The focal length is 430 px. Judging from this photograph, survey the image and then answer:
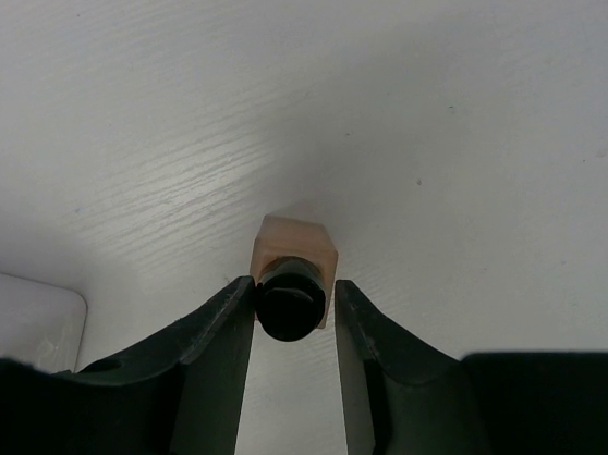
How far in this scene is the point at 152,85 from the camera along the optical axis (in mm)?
202

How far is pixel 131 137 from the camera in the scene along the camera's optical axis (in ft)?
0.68

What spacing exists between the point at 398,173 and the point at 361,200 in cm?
2.3

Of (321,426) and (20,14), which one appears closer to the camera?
(20,14)

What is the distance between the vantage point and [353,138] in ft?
0.69

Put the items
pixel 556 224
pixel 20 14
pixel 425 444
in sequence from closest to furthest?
pixel 425 444
pixel 20 14
pixel 556 224

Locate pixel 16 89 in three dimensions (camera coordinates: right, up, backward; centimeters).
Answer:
(-13.4, 6.4, -20.0)

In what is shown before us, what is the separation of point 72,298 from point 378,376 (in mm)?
193

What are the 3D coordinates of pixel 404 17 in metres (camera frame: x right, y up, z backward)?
(0.048, 0.099, -0.201)

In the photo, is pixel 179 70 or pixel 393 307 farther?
pixel 393 307

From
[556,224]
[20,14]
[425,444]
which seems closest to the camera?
[425,444]

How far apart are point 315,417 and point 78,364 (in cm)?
13.0

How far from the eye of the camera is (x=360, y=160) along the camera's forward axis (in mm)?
212

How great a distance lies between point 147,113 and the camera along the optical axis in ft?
0.67

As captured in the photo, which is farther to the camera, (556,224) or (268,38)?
(556,224)

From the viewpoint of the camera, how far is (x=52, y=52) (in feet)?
0.65

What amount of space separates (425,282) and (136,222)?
0.15 meters

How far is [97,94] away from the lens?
202mm

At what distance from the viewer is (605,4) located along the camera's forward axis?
203 mm

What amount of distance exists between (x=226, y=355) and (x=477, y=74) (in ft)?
0.59

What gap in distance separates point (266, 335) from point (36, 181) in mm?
137

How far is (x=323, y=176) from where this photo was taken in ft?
0.70

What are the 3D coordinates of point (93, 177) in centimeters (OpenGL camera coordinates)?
(-10.3, 2.4, -20.8)
